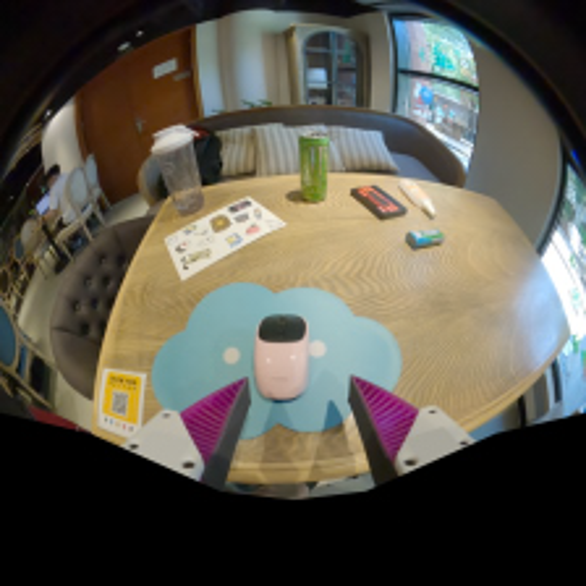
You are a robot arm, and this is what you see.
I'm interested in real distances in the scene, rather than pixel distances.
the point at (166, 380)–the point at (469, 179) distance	1732 millimetres
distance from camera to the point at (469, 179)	994 millimetres
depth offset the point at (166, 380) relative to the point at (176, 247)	-157 millimetres
